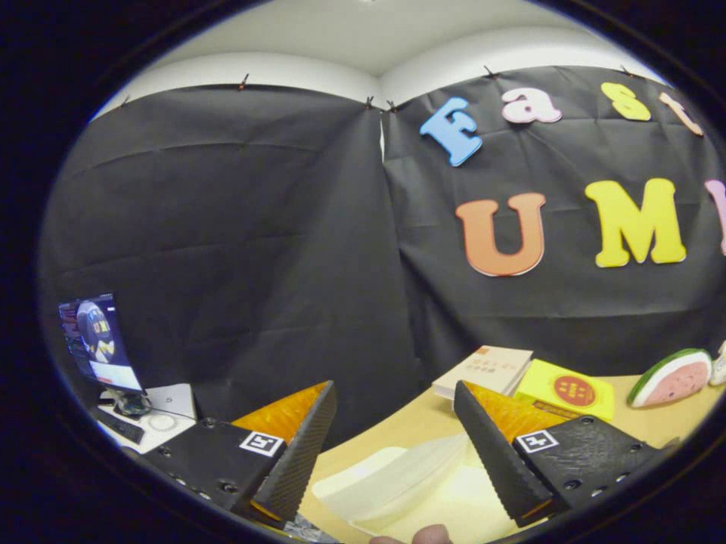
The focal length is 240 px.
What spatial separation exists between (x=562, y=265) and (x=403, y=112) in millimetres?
1094

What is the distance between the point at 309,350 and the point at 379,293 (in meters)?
0.361

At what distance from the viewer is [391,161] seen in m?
1.012

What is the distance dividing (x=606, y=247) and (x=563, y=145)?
43.0 centimetres

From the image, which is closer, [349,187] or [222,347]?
[222,347]

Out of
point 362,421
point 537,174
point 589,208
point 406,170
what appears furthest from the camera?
point 406,170

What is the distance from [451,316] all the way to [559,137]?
0.916 meters

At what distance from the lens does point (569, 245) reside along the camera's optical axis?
56.1cm

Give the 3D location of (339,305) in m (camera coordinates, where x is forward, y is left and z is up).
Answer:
(0.849, 0.086, -0.134)

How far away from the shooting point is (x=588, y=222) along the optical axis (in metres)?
0.497

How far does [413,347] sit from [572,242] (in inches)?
31.39

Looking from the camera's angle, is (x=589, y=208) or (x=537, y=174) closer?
(x=589, y=208)

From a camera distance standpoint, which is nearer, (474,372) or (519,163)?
(474,372)

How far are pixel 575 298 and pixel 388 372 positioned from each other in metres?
0.780

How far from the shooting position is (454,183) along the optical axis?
2.819 feet

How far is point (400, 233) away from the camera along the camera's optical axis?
1030 millimetres

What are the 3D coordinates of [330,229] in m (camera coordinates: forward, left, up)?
(0.855, 0.120, 0.173)

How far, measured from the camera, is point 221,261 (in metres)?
0.663

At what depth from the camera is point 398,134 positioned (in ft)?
3.261

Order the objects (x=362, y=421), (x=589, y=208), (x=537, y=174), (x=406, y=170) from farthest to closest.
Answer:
1. (x=406, y=170)
2. (x=362, y=421)
3. (x=537, y=174)
4. (x=589, y=208)

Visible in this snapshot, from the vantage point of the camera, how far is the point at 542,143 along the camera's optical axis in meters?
0.554

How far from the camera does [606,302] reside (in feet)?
1.502

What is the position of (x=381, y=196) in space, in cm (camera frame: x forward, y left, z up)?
(98.5, -7.0, 36.9)
